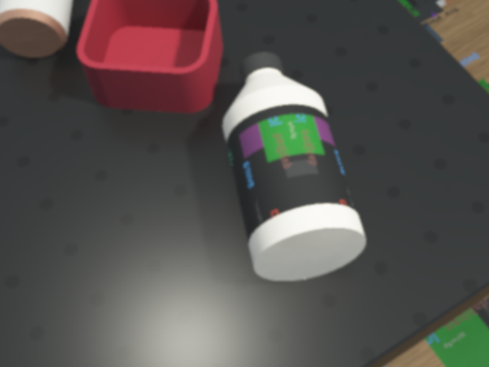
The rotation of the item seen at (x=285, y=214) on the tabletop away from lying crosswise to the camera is 79 deg.
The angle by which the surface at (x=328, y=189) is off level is 29 deg.
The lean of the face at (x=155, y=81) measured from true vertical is 0 deg.
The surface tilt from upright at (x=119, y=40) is 89 deg.
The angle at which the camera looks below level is 60 deg.
